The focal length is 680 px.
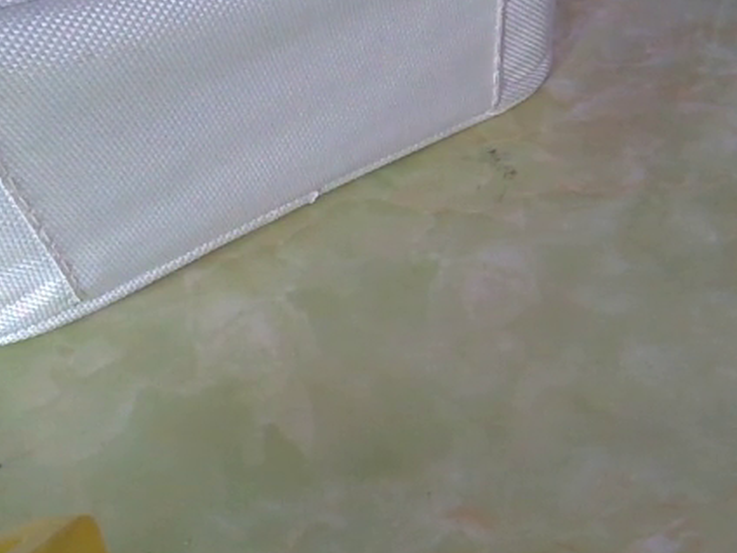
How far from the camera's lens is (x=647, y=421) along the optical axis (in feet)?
0.558

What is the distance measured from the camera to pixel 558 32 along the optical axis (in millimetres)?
295

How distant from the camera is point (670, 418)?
0.559 ft

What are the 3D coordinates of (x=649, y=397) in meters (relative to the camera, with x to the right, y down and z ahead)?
(0.075, 0.032, 0.175)

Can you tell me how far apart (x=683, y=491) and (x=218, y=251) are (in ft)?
0.501

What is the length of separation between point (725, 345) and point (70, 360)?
7.33 inches

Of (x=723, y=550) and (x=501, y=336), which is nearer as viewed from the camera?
(x=723, y=550)

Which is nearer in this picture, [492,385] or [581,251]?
[492,385]

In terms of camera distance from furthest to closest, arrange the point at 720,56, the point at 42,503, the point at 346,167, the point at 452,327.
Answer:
the point at 720,56 → the point at 346,167 → the point at 452,327 → the point at 42,503

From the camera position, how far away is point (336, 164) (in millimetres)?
227

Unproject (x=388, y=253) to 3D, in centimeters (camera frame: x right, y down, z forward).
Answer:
(0.7, -0.7, 21.7)

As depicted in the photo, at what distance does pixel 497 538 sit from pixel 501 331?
6.0 cm

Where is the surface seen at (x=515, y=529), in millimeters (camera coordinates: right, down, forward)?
(35, 59, 156)

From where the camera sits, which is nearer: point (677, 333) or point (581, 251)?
point (677, 333)

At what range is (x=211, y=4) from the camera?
173 millimetres

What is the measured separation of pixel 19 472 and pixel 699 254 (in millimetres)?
203

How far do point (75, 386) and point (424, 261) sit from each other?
10.6cm

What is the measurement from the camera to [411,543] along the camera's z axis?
15.6cm

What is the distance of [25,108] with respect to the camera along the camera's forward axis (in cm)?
16.4

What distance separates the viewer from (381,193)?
0.771ft

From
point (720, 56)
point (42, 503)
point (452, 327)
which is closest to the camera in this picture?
point (42, 503)

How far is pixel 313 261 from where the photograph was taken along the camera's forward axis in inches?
8.52

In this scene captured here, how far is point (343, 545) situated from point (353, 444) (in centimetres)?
2.6
